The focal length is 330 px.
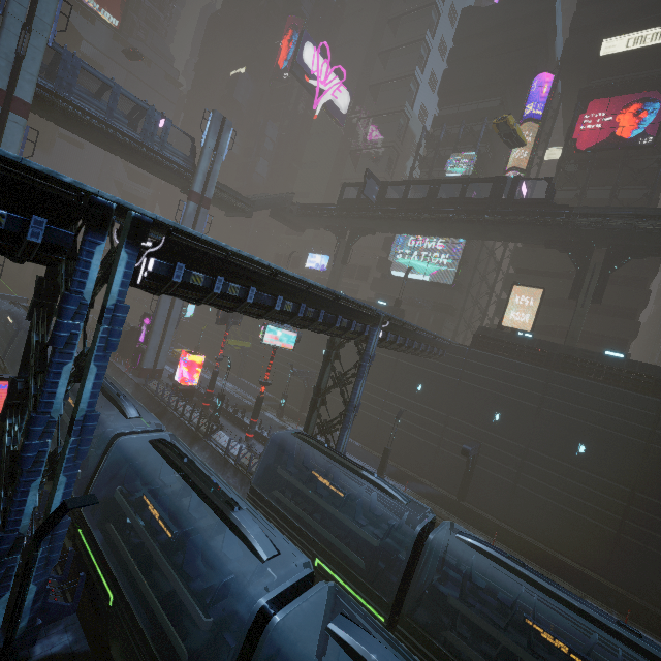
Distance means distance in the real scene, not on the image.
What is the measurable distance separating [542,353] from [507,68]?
37.6 m

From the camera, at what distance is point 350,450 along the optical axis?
30.1 metres

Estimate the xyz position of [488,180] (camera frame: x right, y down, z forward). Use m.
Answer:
(14.23, -13.58, 29.86)

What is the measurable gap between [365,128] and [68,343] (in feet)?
210

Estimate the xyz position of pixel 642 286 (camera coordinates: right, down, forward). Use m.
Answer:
(29.42, -4.13, 31.12)

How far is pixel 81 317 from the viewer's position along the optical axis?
8.01 m

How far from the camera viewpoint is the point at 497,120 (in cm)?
2967

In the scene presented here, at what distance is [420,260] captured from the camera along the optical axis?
43125 mm

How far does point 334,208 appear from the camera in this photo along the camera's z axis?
39844 millimetres

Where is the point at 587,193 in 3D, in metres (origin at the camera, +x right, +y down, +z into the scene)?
(27.06, -14.43, 34.84)

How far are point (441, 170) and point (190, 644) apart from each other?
5075 centimetres

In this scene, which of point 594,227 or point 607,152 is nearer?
point 594,227

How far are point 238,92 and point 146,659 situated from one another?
9370cm

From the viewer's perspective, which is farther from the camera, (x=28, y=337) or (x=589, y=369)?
(x=589, y=369)

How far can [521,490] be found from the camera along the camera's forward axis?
79.8ft

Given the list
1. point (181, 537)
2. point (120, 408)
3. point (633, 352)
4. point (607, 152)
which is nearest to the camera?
point (181, 537)

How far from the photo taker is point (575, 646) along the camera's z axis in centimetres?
992

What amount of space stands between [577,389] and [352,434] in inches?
764

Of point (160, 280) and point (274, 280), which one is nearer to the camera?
point (160, 280)

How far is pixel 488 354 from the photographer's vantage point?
27.0 m

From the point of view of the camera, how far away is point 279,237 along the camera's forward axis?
6675cm

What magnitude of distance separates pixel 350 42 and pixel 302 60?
20726mm

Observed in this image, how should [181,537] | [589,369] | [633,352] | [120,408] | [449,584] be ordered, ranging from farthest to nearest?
[633,352] > [589,369] > [120,408] > [449,584] > [181,537]
